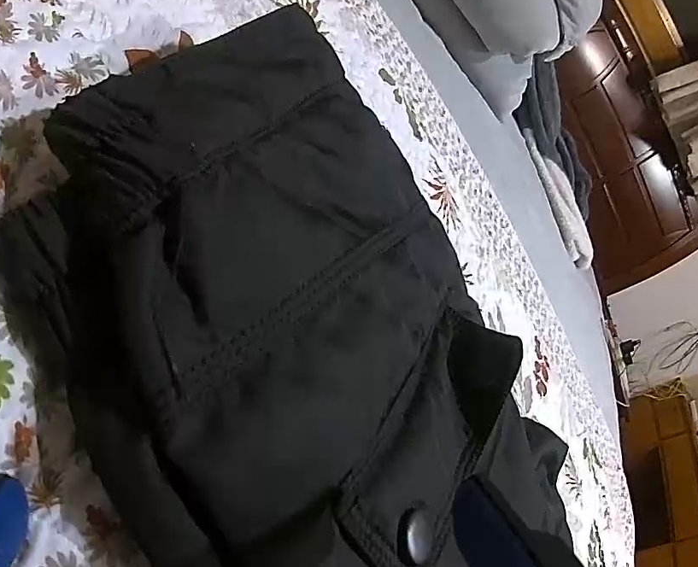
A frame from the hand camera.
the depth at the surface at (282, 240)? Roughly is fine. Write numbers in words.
twelve centimetres
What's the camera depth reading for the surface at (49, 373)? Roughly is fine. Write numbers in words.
ten centimetres
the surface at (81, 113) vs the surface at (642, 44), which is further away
the surface at (642, 44)
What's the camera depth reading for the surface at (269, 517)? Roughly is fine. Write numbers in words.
ten centimetres
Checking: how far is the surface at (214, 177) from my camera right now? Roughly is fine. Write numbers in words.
eleven centimetres
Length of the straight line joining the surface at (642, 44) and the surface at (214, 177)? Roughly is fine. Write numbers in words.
two hundred seven centimetres
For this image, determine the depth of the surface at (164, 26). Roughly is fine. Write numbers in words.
nineteen centimetres
